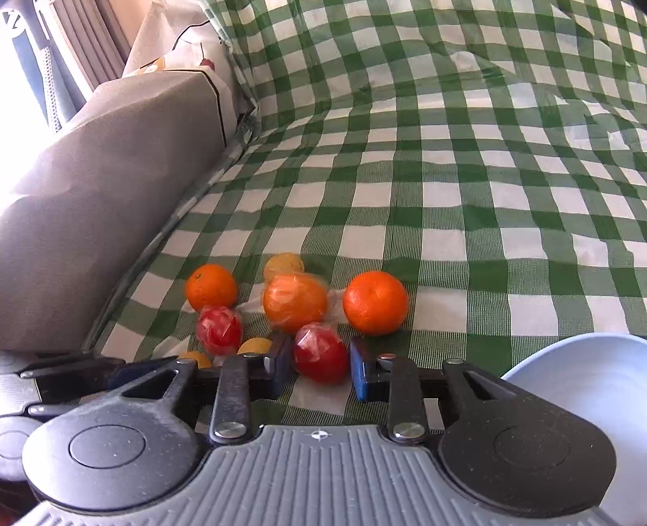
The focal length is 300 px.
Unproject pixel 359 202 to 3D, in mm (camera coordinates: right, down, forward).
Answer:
(33, -58, 252)

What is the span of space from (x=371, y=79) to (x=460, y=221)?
26.5cm

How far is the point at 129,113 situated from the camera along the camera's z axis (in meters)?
0.225

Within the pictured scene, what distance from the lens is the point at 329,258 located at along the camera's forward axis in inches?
8.66

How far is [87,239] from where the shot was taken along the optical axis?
201 mm

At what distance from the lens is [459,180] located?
23.8 centimetres

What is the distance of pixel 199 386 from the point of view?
8.4 centimetres

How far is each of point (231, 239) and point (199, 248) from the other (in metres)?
0.034

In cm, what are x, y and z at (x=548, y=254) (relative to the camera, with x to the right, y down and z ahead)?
(16.3, -1.2, 17.0)

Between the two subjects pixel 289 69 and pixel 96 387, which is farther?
pixel 289 69

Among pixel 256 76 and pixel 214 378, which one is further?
pixel 256 76

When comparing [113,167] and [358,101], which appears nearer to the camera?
[113,167]

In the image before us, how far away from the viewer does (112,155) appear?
217 millimetres

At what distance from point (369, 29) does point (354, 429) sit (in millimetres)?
441

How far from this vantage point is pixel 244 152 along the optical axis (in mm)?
384

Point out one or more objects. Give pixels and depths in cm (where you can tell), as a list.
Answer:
- pale blue bowl (599, 384)
- held red fruit (322, 352): 13.0 cm

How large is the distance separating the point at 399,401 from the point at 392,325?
94mm

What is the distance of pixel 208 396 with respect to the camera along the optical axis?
0.085 meters
